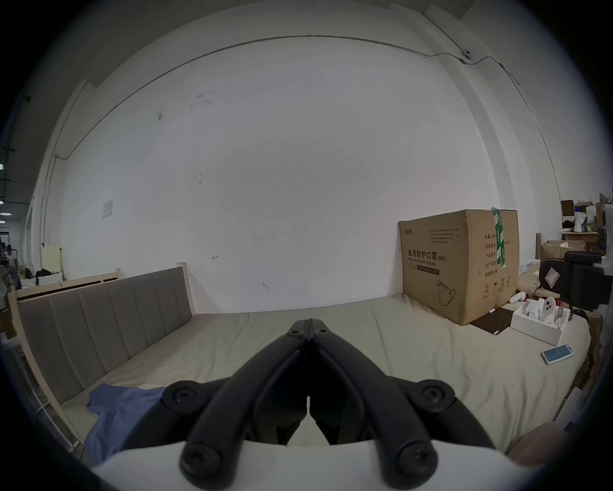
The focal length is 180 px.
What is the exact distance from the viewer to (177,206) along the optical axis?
1.10 metres

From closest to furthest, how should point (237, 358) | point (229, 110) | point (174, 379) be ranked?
point (174, 379)
point (237, 358)
point (229, 110)

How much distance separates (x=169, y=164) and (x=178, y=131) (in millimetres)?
316

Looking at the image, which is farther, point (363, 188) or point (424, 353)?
point (363, 188)

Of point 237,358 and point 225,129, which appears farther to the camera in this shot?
point 225,129

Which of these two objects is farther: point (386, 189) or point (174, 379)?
point (386, 189)

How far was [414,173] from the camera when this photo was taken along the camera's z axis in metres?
1.14

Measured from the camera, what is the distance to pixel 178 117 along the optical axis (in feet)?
3.54

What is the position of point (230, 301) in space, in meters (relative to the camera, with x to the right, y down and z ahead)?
(-0.515, 0.374, 1.126)

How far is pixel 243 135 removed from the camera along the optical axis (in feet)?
3.62

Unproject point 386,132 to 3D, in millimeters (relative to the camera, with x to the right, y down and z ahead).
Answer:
(603, -862, 1120)

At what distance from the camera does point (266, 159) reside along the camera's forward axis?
3.653ft

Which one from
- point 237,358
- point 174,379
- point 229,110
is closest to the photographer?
point 174,379

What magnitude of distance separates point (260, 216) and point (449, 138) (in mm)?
1782

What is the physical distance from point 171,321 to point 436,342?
1.33m

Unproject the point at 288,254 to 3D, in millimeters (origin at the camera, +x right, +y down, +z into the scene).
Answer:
(-114, 51, 1132)

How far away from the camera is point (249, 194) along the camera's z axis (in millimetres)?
1118

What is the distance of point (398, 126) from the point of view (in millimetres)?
1118

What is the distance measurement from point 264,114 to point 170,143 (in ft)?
2.77

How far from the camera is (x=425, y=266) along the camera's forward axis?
0.87 meters

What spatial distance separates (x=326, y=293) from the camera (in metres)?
1.14

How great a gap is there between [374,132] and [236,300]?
1.54m

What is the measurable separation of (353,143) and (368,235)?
65.3cm
